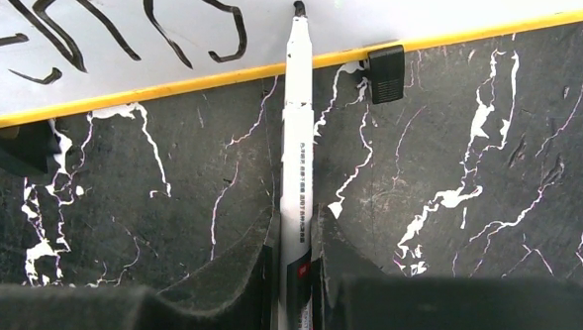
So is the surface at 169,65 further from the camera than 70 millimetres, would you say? yes
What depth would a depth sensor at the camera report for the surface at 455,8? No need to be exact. ~141 millimetres
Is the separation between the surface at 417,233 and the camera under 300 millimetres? yes
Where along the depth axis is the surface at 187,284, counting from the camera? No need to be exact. ~83 millimetres
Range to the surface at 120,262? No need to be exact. ~220 millimetres
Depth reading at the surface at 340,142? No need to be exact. ~198 millimetres
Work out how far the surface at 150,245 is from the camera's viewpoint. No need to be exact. ~217 millimetres
